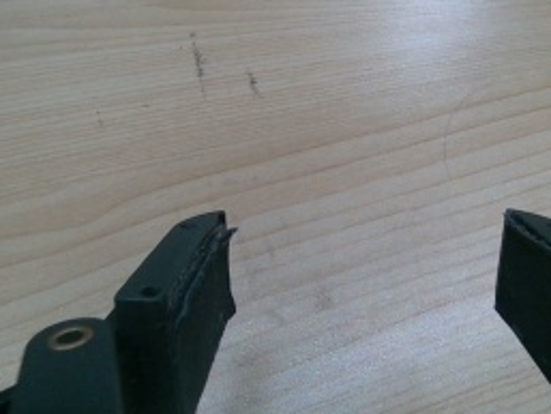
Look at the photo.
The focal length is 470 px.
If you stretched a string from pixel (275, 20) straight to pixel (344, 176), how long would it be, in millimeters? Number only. 96
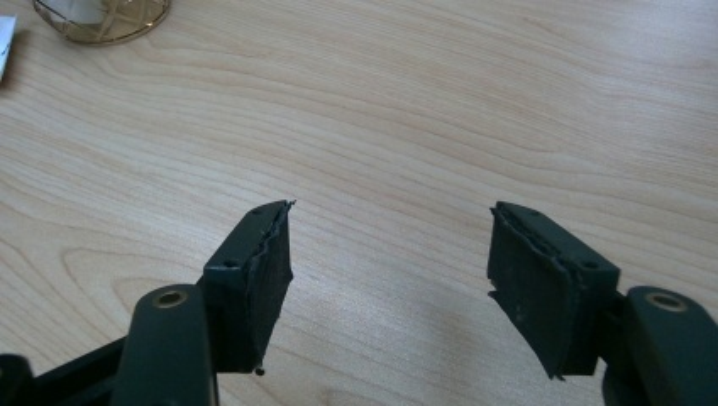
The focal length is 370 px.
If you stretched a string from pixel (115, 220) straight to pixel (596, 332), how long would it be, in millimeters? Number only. 169
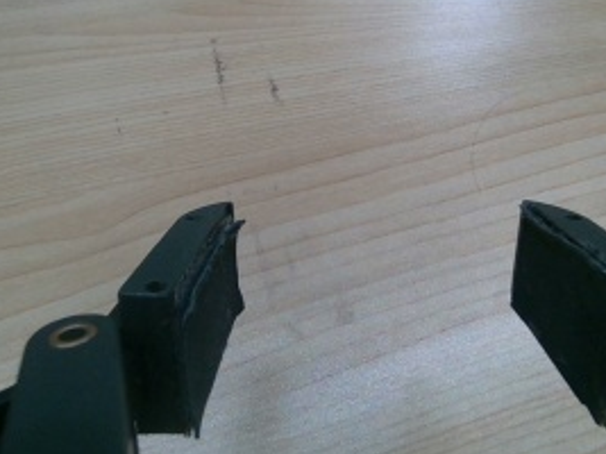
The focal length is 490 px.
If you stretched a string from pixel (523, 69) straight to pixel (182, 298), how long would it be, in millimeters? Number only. 196
